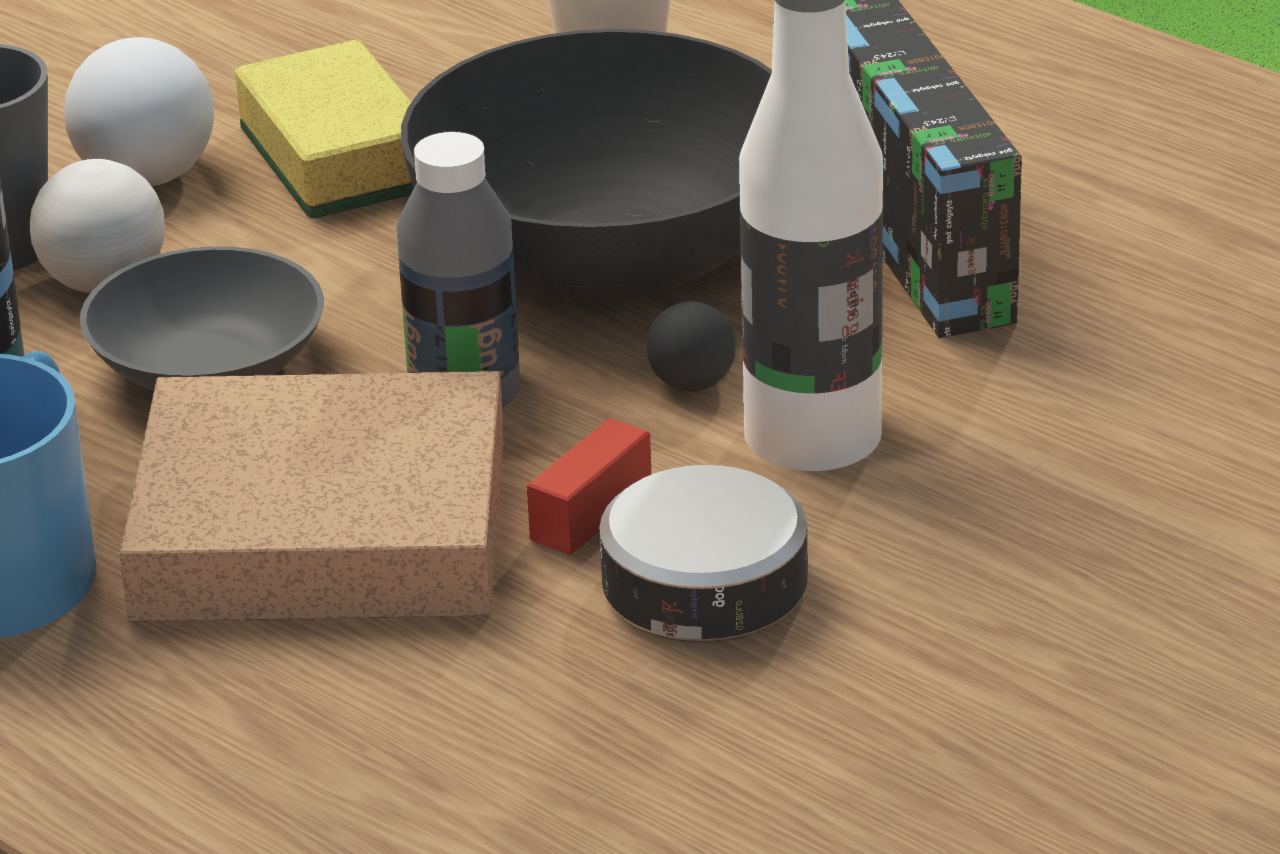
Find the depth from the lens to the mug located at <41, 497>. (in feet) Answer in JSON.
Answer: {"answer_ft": 5.2}
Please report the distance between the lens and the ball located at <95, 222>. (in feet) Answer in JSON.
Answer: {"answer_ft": 5.9}
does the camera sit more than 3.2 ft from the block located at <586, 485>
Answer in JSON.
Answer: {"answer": true}
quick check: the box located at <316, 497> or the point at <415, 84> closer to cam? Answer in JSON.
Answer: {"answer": "box located at <316, 497>"}
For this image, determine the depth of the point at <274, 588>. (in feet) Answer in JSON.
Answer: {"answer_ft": 5.3}
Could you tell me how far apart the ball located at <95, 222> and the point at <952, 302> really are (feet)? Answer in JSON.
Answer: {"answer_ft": 1.3}
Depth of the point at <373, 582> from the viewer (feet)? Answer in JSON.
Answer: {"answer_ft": 5.2}
